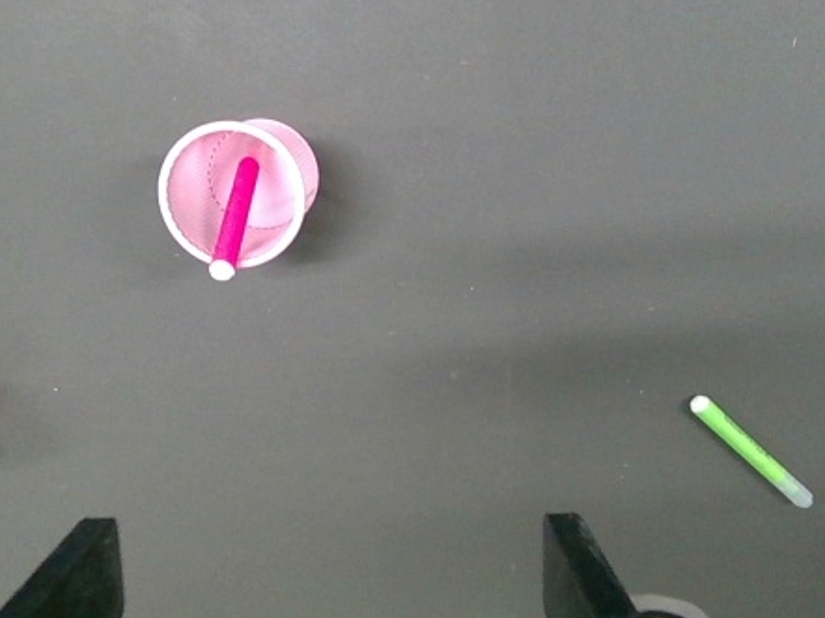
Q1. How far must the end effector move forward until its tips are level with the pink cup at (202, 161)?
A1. 33.0 centimeters

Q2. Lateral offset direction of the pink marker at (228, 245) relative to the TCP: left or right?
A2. Left

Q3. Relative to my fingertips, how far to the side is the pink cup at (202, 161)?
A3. Left: 10.9 centimeters

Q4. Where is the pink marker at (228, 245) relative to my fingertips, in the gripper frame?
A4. Left: 7.9 centimeters; up: 6.5 centimeters; forward: 26.3 centimeters

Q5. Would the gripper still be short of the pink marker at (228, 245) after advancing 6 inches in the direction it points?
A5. Yes

